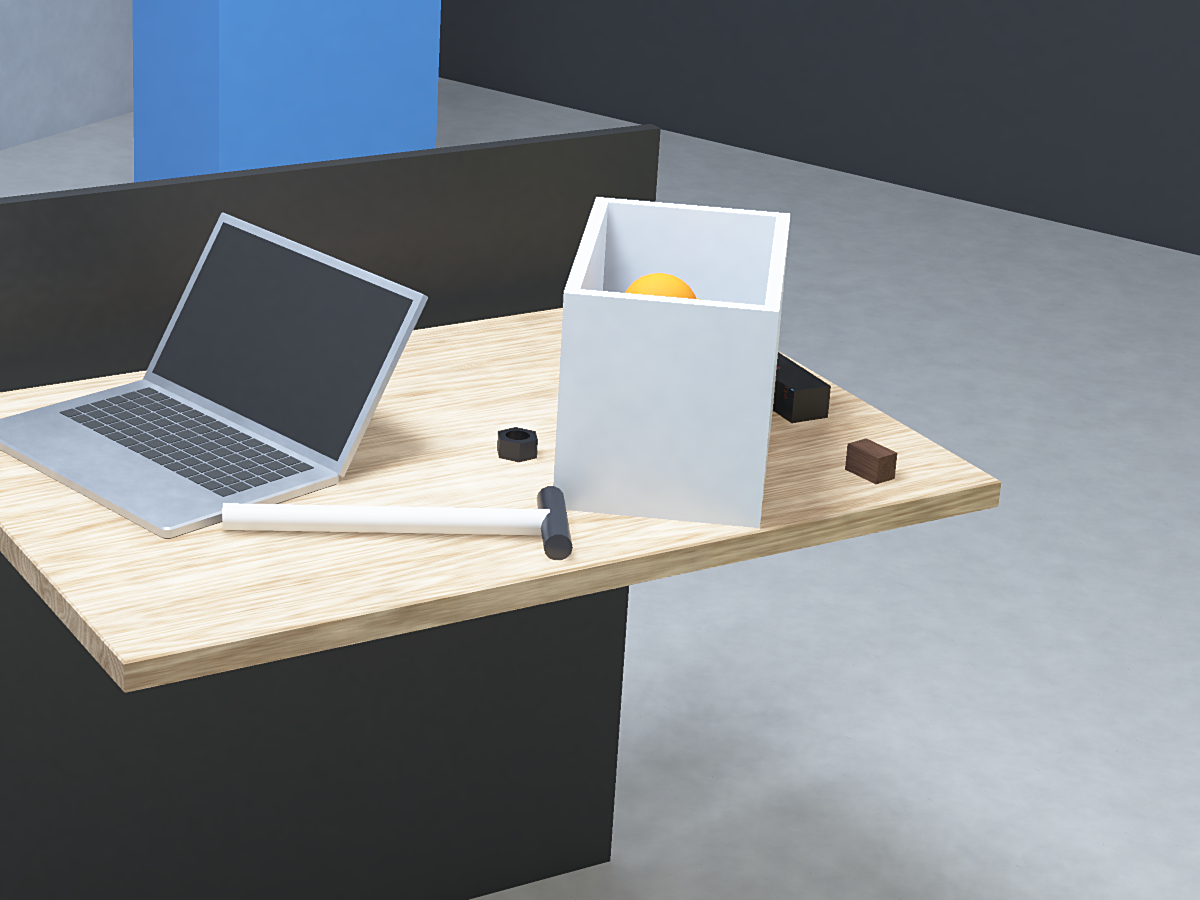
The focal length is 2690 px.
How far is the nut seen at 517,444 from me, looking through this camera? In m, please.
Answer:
around 2.67 meters
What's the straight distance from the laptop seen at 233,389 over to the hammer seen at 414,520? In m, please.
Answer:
around 0.32 meters
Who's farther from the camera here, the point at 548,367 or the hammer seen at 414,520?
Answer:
the point at 548,367
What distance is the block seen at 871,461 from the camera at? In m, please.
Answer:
around 2.68 meters
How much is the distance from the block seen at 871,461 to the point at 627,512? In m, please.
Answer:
around 0.27 meters
